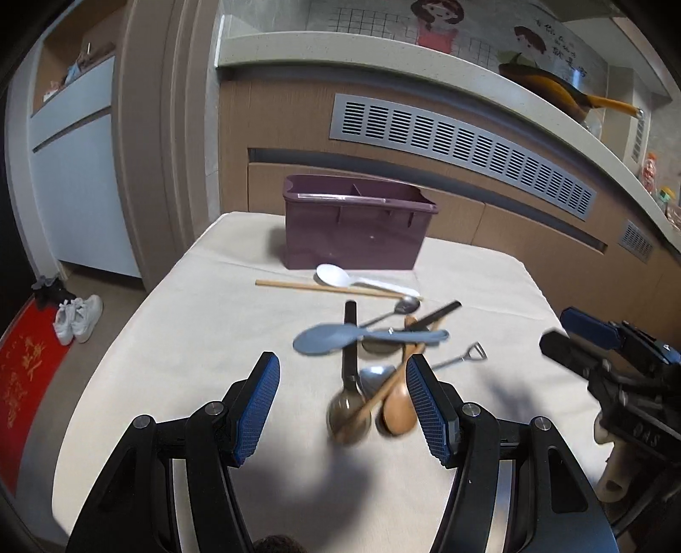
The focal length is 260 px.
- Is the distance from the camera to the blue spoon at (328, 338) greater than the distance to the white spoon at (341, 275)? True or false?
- false
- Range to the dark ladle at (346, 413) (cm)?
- Relative to the camera, the dark ladle at (346, 413) sits at a depth of 18.5 centimeters.
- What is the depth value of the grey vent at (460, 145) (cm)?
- The grey vent at (460, 145) is at a depth of 36.0 centimeters.
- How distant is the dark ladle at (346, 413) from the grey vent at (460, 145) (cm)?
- Going straight from the grey vent at (460, 145) to the dark ladle at (346, 413) covers 42.6 centimeters.
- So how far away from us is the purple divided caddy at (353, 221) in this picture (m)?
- Looking through the camera, the purple divided caddy at (353, 221) is about 0.300 meters away.
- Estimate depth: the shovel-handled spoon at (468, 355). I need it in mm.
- From where the picture was taken, the shovel-handled spoon at (468, 355) is about 256 millimeters away.
